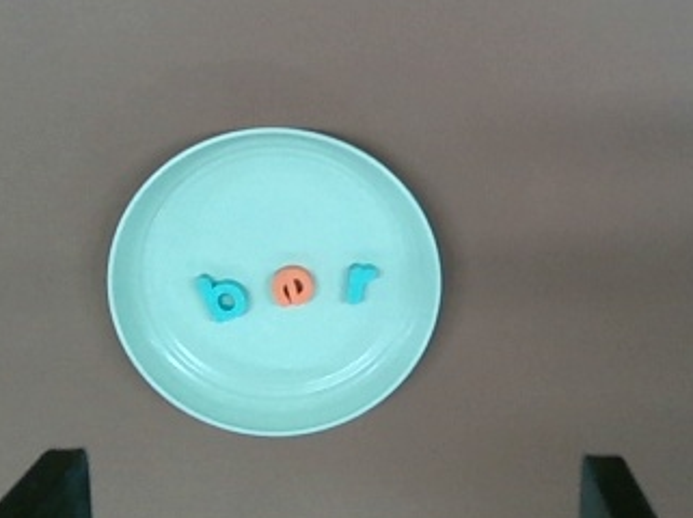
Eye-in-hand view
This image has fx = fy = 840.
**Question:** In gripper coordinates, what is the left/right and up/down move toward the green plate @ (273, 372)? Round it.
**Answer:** Move 7 cm left and 11 cm down.

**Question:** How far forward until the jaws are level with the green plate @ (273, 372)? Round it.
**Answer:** Close to 36 cm.

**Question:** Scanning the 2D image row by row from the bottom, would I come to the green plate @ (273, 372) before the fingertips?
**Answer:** No.

